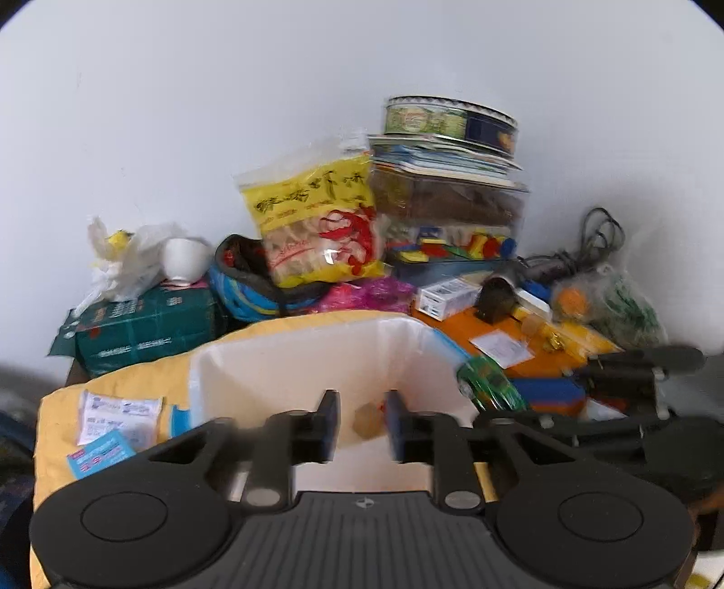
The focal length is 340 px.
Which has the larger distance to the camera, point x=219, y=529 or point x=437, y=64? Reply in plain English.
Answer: Ranking point x=219, y=529 and point x=437, y=64 by depth, the farther comes out as point x=437, y=64.
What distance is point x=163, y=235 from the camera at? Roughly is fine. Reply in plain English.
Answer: The distance from the camera to point x=163, y=235 is 19 in.
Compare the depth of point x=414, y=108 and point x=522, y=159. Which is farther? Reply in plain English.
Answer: Checking point x=414, y=108 against point x=522, y=159, the farther from the camera turns out to be point x=522, y=159.
